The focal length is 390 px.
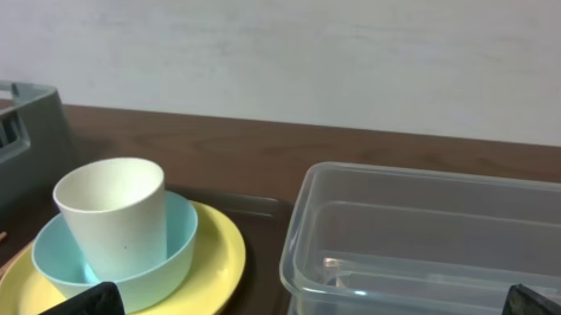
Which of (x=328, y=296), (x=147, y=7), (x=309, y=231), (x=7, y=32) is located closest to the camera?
(x=328, y=296)

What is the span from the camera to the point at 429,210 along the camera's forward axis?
0.293m

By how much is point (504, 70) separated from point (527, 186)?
12.50 inches

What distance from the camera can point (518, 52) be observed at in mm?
504

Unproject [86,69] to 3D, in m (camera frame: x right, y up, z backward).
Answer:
(-0.317, 0.145, -0.662)

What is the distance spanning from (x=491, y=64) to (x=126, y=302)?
1.722 ft

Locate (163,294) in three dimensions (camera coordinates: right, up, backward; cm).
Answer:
(-8.9, -10.5, -29.6)

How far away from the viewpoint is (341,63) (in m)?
0.565

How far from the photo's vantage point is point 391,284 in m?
0.317

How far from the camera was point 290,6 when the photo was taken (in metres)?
0.548

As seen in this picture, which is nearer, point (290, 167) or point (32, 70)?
point (290, 167)

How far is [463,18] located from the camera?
502 millimetres

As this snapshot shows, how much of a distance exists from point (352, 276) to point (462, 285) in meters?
0.092

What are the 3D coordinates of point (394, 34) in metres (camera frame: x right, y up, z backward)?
(0.159, 0.170, -0.532)

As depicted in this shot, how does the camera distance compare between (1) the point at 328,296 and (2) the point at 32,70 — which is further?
(2) the point at 32,70

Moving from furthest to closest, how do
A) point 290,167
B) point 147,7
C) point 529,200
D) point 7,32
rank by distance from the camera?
point 7,32, point 147,7, point 290,167, point 529,200

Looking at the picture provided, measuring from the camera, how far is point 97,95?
0.681 meters

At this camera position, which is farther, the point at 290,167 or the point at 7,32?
the point at 7,32

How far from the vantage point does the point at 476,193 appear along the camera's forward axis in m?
0.276

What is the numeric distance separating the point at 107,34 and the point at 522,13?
1.973 ft

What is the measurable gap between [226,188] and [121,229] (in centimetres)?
19.5

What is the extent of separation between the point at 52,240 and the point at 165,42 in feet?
1.291

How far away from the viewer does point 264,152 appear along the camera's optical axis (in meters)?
0.540
